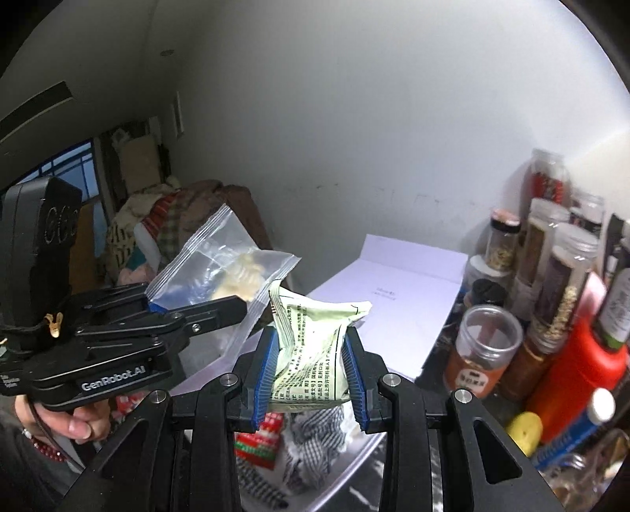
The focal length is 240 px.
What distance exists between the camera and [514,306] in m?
0.238

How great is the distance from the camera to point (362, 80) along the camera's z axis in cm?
40.3

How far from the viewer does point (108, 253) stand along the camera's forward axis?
1482 mm

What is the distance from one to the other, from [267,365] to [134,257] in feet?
5.822

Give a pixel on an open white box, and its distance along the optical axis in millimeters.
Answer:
(394, 299), 365 millimeters

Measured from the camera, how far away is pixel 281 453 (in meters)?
0.213

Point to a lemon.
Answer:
[526,433]

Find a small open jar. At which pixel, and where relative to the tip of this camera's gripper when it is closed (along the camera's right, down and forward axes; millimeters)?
[484,351], offset (188, 53, 74)

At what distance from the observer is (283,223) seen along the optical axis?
863 mm

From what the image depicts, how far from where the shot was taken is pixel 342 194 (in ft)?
1.960

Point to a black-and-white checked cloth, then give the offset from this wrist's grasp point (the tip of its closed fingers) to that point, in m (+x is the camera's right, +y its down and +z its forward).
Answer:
[315, 445], offset (0.003, 0.125, 0.050)

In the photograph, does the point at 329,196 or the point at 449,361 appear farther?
the point at 329,196

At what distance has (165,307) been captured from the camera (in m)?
0.146

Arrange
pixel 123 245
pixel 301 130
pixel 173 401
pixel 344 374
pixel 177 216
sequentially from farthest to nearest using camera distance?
pixel 123 245 > pixel 177 216 > pixel 301 130 > pixel 344 374 > pixel 173 401

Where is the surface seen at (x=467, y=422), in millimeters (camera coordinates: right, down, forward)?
(47, 46, 50)

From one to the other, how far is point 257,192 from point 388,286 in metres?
0.712

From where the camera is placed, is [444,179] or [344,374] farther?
[444,179]

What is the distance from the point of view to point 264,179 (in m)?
0.852

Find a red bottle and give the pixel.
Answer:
[579,374]

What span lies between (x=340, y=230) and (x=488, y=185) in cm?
40.9

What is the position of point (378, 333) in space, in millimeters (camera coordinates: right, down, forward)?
(90, 86, 308)

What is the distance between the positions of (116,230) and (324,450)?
82.31 inches

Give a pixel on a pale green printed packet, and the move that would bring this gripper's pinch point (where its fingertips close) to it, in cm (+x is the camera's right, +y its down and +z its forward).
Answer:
(311, 347), offset (-0.1, 0.1, -1.8)
